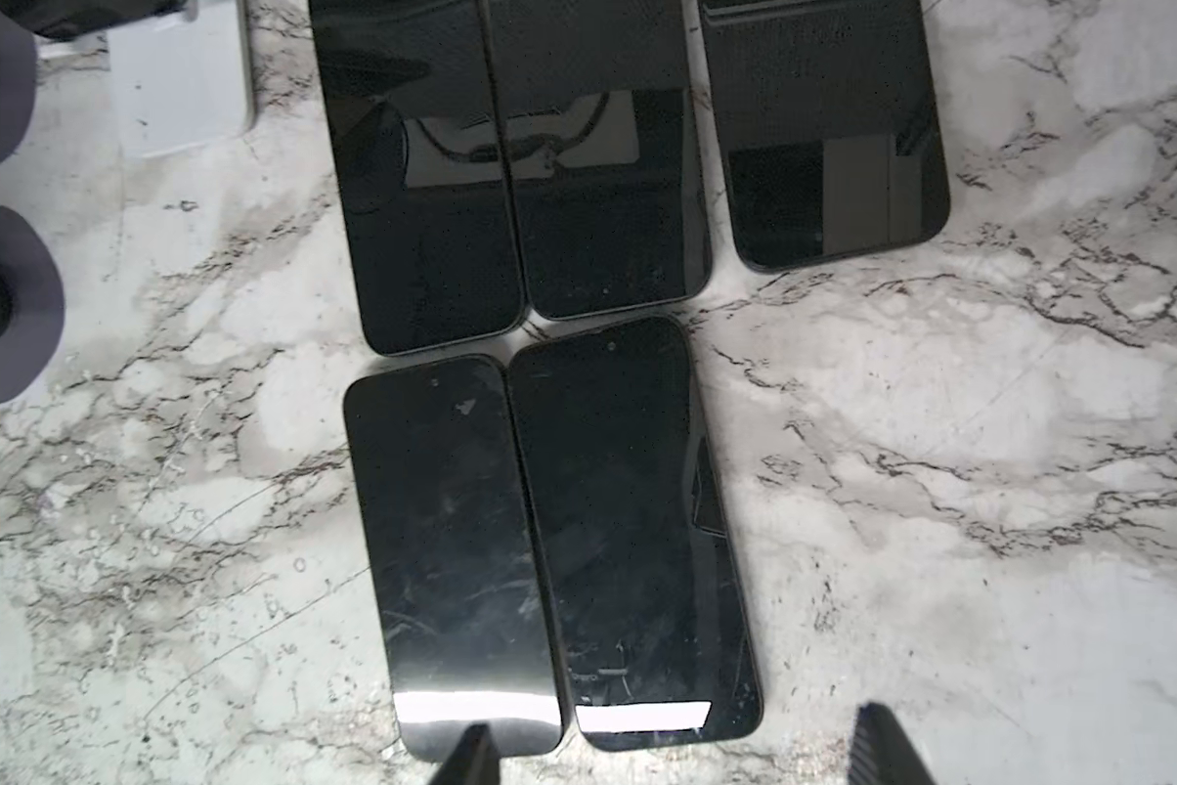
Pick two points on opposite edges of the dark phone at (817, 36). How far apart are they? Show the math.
True size ~ 7.1 cm
Edge pixels: (706, 54), (922, 21)
Size in the image = sqrt((922 - 706)**2 + (54 - 21)**2) = 219 px
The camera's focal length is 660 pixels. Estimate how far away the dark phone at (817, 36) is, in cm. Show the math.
Distance from the camera = focal length * true size / size in the image = 660 * 7.1 / 219 = 21.4 cm
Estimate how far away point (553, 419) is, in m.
0.25
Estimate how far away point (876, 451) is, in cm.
23.0
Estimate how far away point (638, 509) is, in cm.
24.1
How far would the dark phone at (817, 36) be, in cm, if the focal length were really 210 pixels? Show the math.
Distance from the camera = focal length * true size / size in the image = 210 * 7.1 / 219 = 6.8 cm
